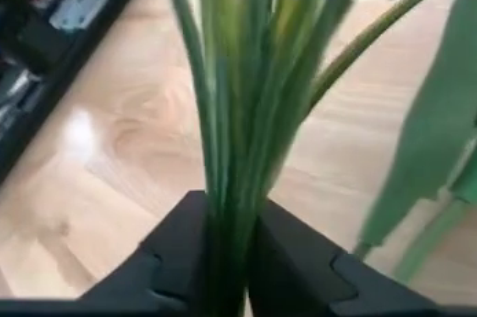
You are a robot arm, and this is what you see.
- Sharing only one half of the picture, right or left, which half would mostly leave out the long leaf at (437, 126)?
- left
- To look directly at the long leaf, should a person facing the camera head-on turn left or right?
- left
